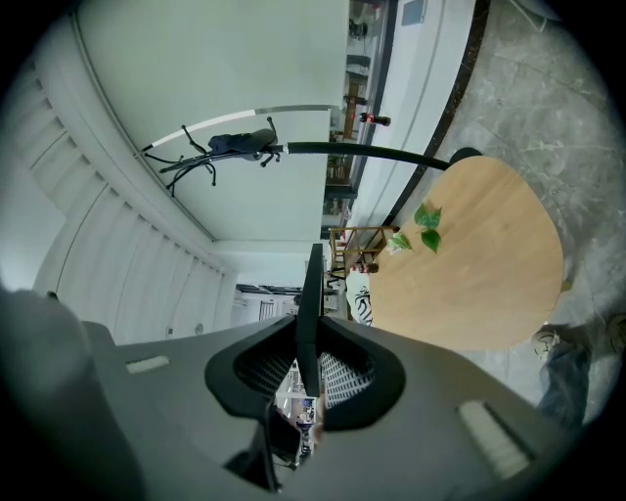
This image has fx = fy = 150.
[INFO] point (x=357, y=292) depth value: 62.2 inches
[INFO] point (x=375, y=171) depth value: 40.4 inches
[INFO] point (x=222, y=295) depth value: 114.5 inches
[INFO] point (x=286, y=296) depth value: 257.3 inches
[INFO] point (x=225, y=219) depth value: 71.7 inches
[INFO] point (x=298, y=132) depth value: 35.7 inches
